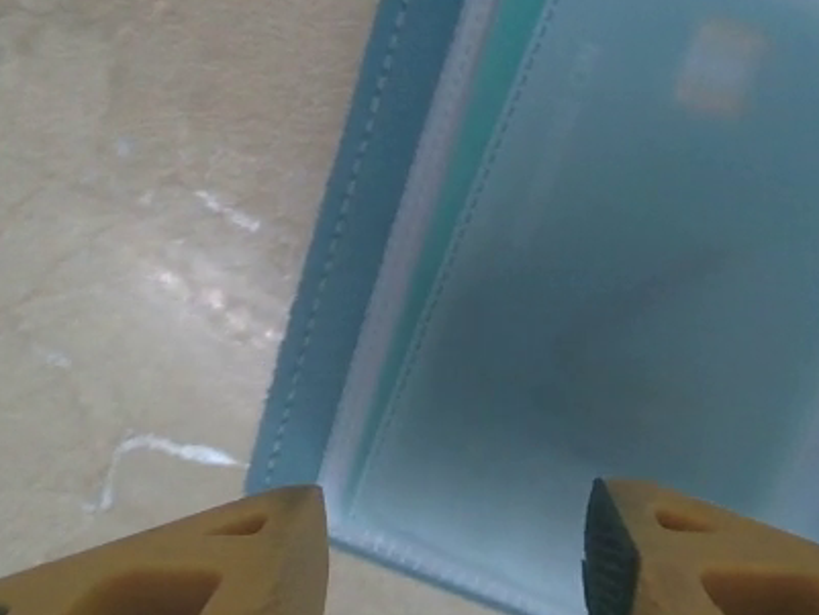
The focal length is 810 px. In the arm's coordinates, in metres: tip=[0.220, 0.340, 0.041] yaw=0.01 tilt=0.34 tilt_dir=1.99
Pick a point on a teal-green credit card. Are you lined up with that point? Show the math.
Teal-green credit card: pixel (493, 92)
Spot straight below the gripper: (486, 440)
Offset right in the picture ≈ 0.001 m
Offset up in the picture ≈ 0.049 m
Picture right, in the arm's axes = (cos(yaw), sin(yaw)) = (cos(0.01), sin(0.01)) = (1.000, 0.010)
Picture up, in the arm's axes = (-sin(yaw), cos(yaw)) = (-0.010, 1.000)
Move = offset right × picture right + offset up × picture up = 0.001 × (1.000, 0.010) + 0.049 × (-0.010, 1.000) = (0.001, 0.049) m
Goal = tip + move = (0.220, 0.340) + (0.001, 0.049) = (0.221, 0.389) m
Distance to move = √(0.001² + 0.049²) = 0.049 m
Lined up (within 0.02 m)? 0.049 ≥ 0.02, so no
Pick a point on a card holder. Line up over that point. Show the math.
Card holder: pixel (362, 215)
Spot straight below the gripper: (486, 440)
Offset right in the picture ≈ -0.018 m
Offset up in the picture ≈ 0.032 m
Picture right, in the arm's axes = (cos(yaw), sin(yaw)) = (cos(0.01), sin(0.01)) = (1.000, 0.010)
Picture up, in the arm's axes = (-sin(yaw), cos(yaw)) = (-0.010, 1.000)
Move = offset right × picture right + offset up × picture up = -0.018 × (1.000, 0.010) + 0.032 × (-0.010, 1.000) = (-0.018, 0.032) m
Goal = tip + move = (0.220, 0.340) + (-0.018, 0.032) = (0.202, 0.372) m
Distance to move = √((-0.018)² + 0.032²) = 0.037 m
Already lined up (within 0.02 m)? 0.037 ≥ 0.02, so no
